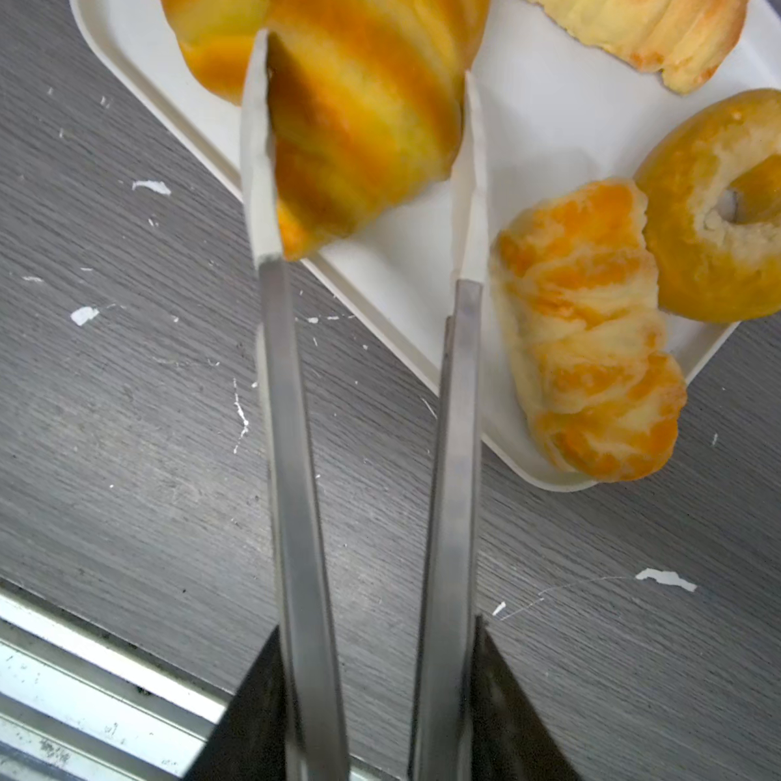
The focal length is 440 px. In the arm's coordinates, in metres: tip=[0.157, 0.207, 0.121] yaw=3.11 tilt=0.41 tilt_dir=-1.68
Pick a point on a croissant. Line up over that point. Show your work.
Croissant: pixel (574, 278)
Where the gripper would land: (367, 491)
Offset right in the image ≈ 0.077 m
Offset up in the image ≈ 0.086 m
Image right, in the arm's axes = (cos(yaw), sin(yaw)) = (cos(3.11), sin(3.11)) = (-1.000, 0.032)
Image up, in the arm's axes = (-sin(yaw), cos(yaw)) = (-0.032, -1.000)
Move = offset right × image right + offset up × image up = 0.077 × (-1.000, 0.032) + 0.086 × (-0.032, -1.000) = (-0.080, -0.084) m
New position = tip + move = (0.157, 0.207) + (-0.080, -0.084) = (0.077, 0.123) m
Length of the move = √((-0.080)² + (-0.084)²) = 0.116 m
Already lined up (within 0.02 m)? 0.116 ≥ 0.02, so no
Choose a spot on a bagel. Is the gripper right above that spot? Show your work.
Bagel: pixel (761, 148)
Where the gripper would land: (367, 491)
Offset right in the image ≈ 0.162 m
Offset up in the image ≈ 0.139 m
Image right, in the arm's axes = (cos(yaw), sin(yaw)) = (cos(3.11), sin(3.11)) = (-1.000, 0.032)
Image up, in the arm's axes = (-sin(yaw), cos(yaw)) = (-0.032, -1.000)
Move = offset right × image right + offset up × image up = 0.162 × (-1.000, 0.032) + 0.139 × (-0.032, -1.000) = (-0.166, -0.134) m
New position = tip + move = (0.157, 0.207) + (-0.166, -0.134) = (-0.009, 0.073) m
Length of the move = √((-0.166)² + (-0.134)²) = 0.213 m
Lined up (within 0.02 m)? 0.213 ≥ 0.02, so no
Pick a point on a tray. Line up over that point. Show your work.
Tray: pixel (578, 115)
Where the gripper would land: (367, 491)
Offset right in the image ≈ 0.099 m
Offset up in the image ≈ 0.164 m
Image right, in the arm's axes = (cos(yaw), sin(yaw)) = (cos(3.11), sin(3.11)) = (-1.000, 0.032)
Image up, in the arm's axes = (-sin(yaw), cos(yaw)) = (-0.032, -1.000)
Move = offset right × image right + offset up × image up = 0.099 × (-1.000, 0.032) + 0.164 × (-0.032, -1.000) = (-0.104, -0.161) m
New position = tip + move = (0.157, 0.207) + (-0.104, -0.161) = (0.053, 0.046) m
Length of the move = √((-0.104)² + (-0.161)²) = 0.192 m
Already lined up (within 0.02 m)? 0.192 ≥ 0.02, so no
